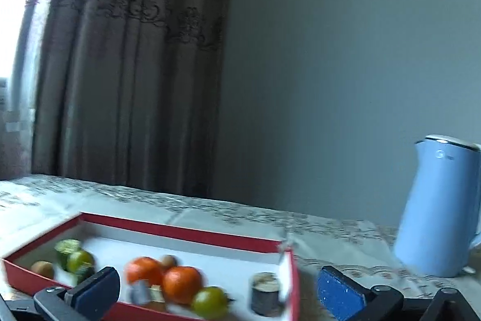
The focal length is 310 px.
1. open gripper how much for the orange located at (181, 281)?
It measures about 4.1 centimetres.
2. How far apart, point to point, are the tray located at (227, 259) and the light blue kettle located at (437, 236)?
About 35.1 centimetres, straight-line.
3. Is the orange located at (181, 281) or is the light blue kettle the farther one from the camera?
The light blue kettle.
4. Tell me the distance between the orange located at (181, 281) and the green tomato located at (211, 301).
Approximately 4.0 centimetres.
